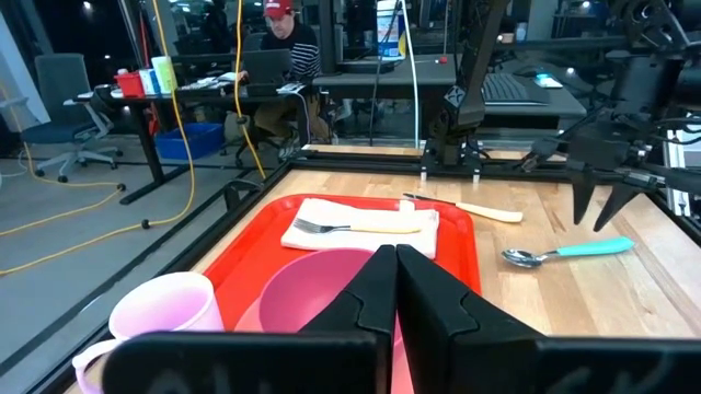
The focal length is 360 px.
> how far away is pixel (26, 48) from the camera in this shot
Approximately 3.849 meters
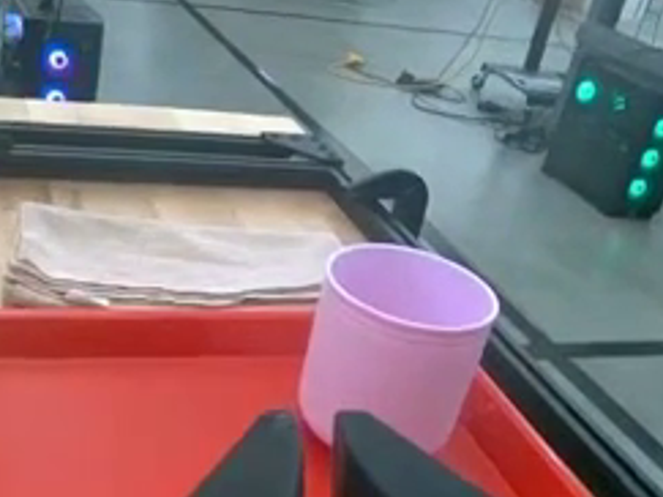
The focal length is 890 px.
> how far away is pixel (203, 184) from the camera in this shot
Approximately 0.723 meters
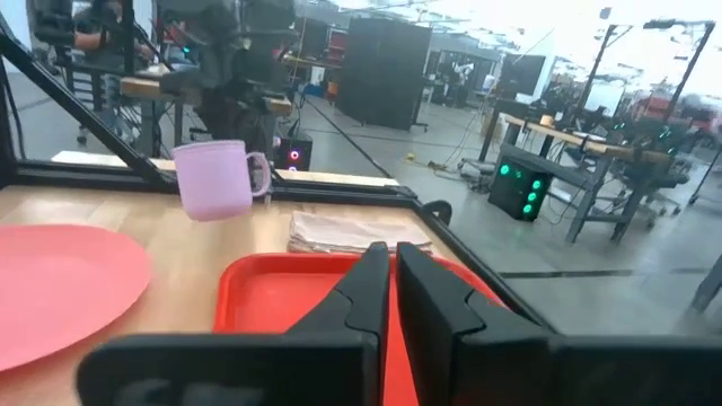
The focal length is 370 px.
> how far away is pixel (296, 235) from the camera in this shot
Approximately 0.566 meters
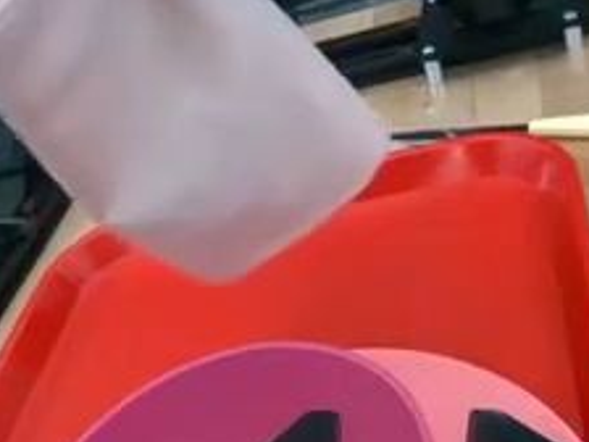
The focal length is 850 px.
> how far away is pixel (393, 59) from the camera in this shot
Approximately 0.718 meters
